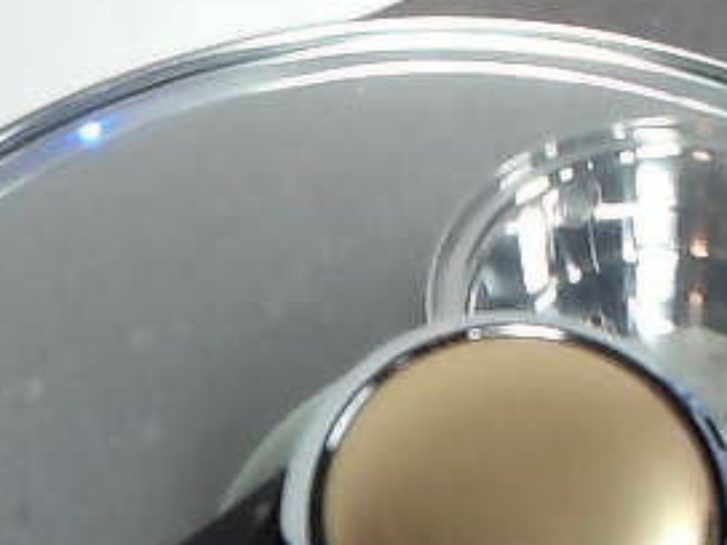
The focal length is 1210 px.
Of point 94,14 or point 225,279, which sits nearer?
point 225,279

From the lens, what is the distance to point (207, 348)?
0.684ft

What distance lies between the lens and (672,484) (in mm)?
103

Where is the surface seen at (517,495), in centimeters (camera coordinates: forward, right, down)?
(10.4, 1.3, 1.9)

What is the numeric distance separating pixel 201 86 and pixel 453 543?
0.438ft

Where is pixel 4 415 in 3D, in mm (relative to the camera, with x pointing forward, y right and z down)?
(201, -56, 23)

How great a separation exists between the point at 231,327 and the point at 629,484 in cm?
11.6

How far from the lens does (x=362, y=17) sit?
93.2 cm

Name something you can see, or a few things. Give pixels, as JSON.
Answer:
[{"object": "lid", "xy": [121, 313]}]

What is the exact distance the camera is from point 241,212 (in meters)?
0.214

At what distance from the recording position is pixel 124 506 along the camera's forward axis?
199 millimetres

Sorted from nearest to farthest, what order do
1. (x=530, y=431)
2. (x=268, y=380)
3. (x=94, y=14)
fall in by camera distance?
(x=530, y=431)
(x=268, y=380)
(x=94, y=14)

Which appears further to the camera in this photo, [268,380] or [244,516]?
[268,380]

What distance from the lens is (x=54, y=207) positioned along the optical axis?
0.210m

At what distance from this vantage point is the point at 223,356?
8.20 inches

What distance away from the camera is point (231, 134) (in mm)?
217

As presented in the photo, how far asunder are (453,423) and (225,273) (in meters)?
0.108
